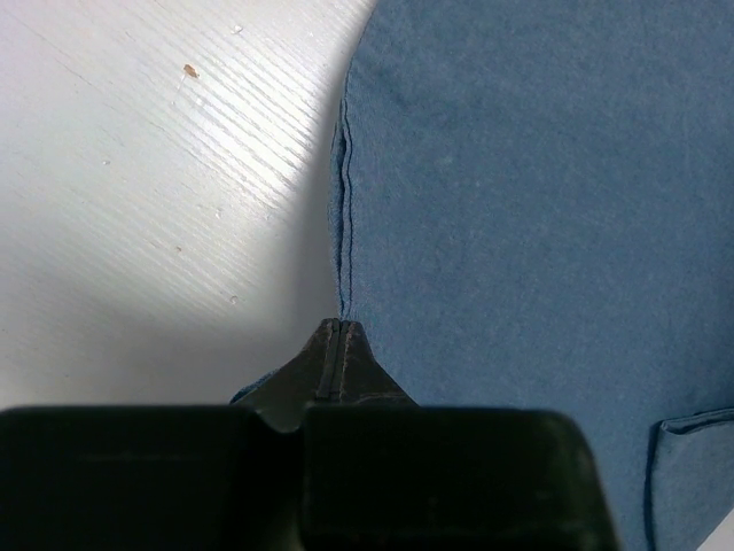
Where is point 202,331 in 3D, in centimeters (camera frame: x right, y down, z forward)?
(-7.4, 2.4, 21.4)

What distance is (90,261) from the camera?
7.75 inches

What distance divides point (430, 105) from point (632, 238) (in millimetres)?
155

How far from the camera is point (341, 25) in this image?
0.216 m

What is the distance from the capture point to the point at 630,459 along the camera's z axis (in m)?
0.300

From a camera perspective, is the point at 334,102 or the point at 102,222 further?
the point at 334,102

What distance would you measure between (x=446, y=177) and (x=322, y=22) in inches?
3.79

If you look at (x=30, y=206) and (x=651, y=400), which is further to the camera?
(x=651, y=400)

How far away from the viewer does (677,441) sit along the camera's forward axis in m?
0.301

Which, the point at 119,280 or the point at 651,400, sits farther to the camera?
the point at 651,400

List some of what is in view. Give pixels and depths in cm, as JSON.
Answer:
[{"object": "blue placemat", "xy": [516, 230], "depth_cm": 25.2}]

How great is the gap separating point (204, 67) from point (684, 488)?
0.396 metres

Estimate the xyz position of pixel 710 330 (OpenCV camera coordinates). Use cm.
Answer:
(24.2, 3.4, 30.6)

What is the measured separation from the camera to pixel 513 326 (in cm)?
25.9

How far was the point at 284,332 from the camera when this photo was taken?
0.225 m

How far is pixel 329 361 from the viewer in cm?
10.6

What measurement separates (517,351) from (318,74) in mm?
186

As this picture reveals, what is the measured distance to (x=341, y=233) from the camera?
0.220 m
